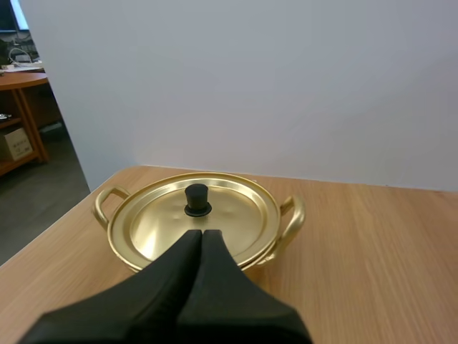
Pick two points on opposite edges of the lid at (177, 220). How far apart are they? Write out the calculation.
Actual size ~ 15.7 cm
Edge pixels: (110, 223), (279, 217)
Size in the image = sqrt((279 - 110)**2 + (223 - 217)**2) = 169 px
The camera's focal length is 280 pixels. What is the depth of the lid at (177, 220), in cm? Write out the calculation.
Distance = focal length * actual size / size in the image = 280 * 15.7 / 169 = 26.0 cm
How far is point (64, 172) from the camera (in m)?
2.224
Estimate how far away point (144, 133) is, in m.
0.518
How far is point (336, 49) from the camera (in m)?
0.375
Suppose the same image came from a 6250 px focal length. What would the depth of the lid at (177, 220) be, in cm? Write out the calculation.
Distance = focal length * actual size / size in the image = 6250 * 15.7 / 169 = 580.6 cm
